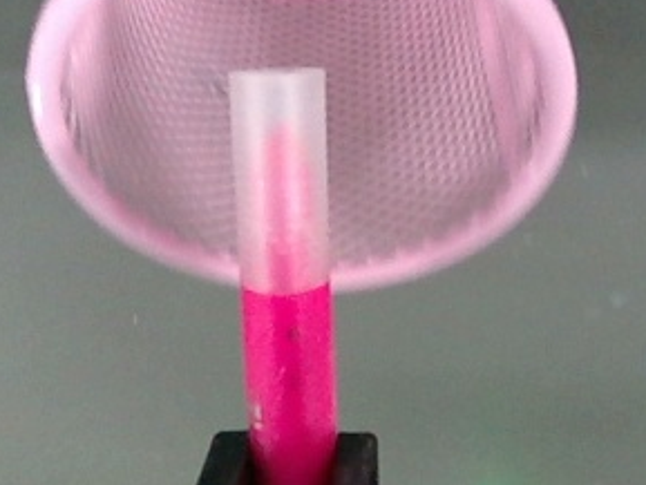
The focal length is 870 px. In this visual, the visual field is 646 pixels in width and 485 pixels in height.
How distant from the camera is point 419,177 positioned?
183 mm

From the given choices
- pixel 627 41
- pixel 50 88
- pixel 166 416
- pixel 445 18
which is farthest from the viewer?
pixel 166 416

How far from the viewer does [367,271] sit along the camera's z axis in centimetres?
17.8

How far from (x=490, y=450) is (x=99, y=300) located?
0.739 feet

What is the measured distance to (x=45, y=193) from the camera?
0.305 metres

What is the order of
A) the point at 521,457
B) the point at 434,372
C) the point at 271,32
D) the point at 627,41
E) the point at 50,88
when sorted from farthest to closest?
the point at 521,457
the point at 434,372
the point at 627,41
the point at 271,32
the point at 50,88

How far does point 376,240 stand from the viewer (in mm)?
180

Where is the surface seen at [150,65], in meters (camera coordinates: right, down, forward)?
(-0.037, -0.038, 0.185)

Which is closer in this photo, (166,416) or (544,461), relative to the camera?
(166,416)

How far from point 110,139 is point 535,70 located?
0.260ft

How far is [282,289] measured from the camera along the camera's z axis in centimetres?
14.1

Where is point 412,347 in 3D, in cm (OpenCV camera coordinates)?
(3.9, 4.6, 38.3)

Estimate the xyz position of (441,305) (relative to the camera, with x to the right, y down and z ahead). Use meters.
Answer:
(0.049, 0.025, 0.358)

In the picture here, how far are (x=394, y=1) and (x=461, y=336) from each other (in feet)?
0.625

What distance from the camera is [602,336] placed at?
37.5cm

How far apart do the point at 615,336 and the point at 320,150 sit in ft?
0.898

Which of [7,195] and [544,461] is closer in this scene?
[7,195]

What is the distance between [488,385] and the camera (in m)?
0.409

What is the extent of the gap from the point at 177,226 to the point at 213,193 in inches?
0.54

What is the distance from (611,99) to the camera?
267 mm

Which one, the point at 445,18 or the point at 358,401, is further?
the point at 358,401

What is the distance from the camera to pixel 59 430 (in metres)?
0.444
